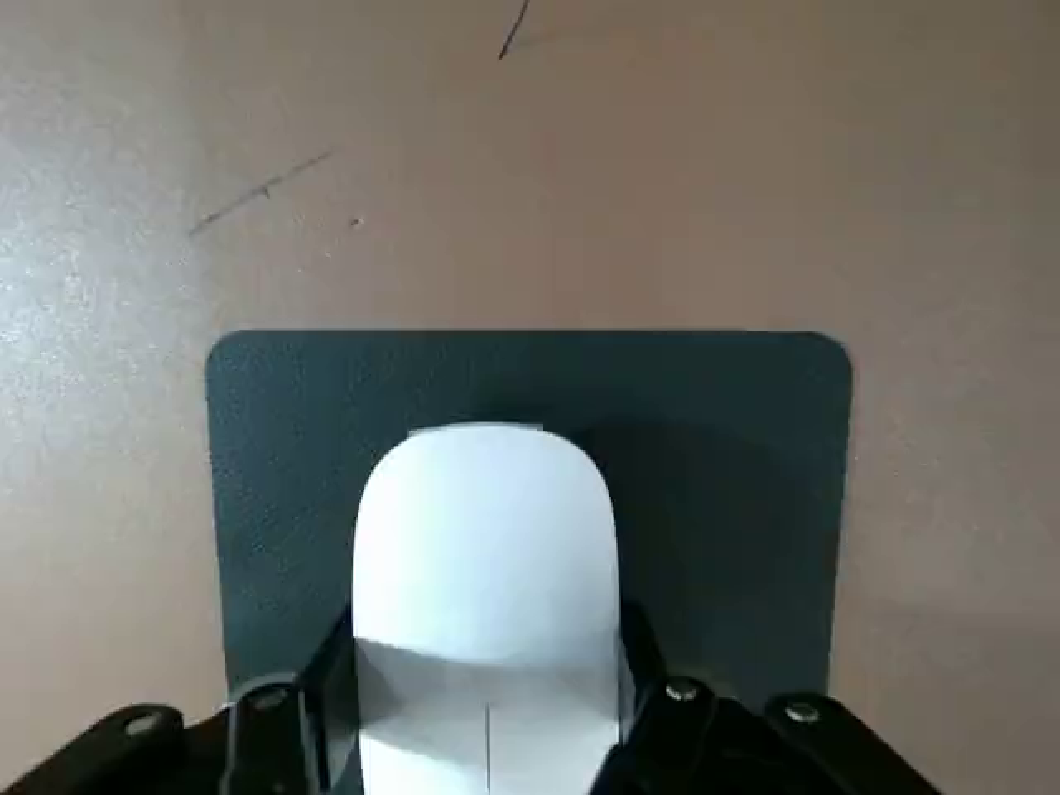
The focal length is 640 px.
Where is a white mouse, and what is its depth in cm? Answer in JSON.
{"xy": [487, 550], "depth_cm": 13.4}
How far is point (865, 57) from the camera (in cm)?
14.6
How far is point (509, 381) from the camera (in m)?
0.161
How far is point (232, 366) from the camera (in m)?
0.163
